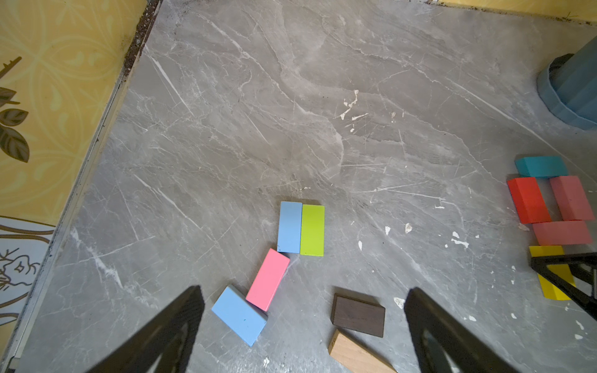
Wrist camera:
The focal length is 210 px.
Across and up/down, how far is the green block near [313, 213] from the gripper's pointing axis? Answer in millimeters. Right by 18mm, down by 72mm.
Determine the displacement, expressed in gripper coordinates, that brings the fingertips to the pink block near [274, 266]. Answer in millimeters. Left by 31mm, down by 114mm, forward by 121mm.
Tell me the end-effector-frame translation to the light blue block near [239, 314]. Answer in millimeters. Left by 69mm, down by 148mm, forward by 86mm.
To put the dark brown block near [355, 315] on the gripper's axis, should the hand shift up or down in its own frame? Down.
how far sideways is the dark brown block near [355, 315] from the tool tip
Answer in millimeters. Right by 65mm.
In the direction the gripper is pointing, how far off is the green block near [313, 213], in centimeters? Approximately 16.5cm.
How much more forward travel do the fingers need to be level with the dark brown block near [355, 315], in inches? Approximately 3.5in.
